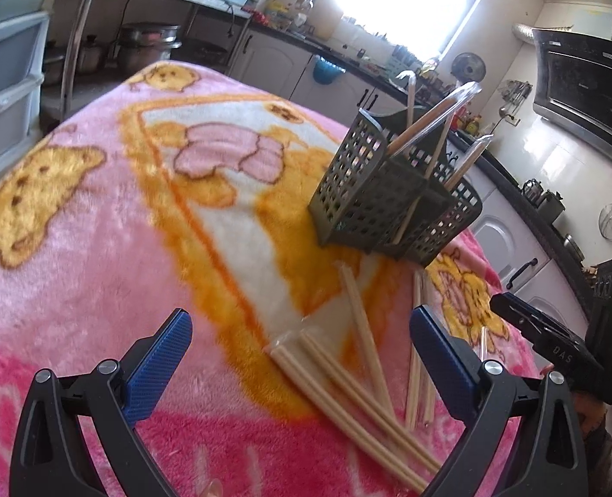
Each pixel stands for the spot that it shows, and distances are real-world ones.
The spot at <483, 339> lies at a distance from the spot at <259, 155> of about 38.9 centimeters.
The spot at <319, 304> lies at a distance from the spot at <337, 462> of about 12.3 centimeters.
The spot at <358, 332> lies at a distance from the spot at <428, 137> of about 23.0 centimeters.
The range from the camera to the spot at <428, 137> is 26.9 centimeters.
